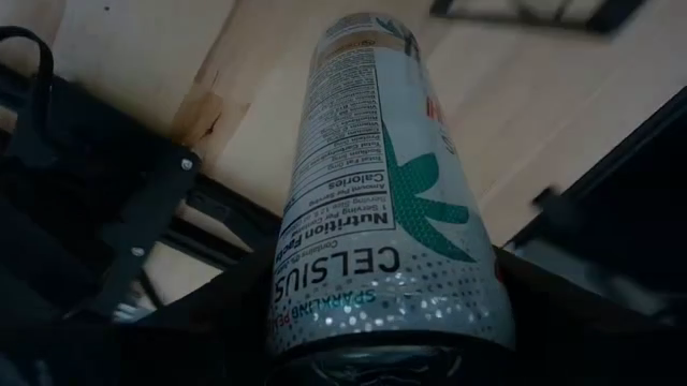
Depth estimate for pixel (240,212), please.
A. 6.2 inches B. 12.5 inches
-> B
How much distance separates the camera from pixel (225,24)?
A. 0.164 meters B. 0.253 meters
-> B
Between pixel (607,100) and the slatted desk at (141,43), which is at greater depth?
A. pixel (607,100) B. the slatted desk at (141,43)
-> A
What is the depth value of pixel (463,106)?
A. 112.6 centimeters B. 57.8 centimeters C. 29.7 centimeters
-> C
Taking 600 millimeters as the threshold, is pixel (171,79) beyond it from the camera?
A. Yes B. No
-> B
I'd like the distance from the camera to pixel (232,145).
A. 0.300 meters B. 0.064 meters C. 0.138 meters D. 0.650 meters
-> A
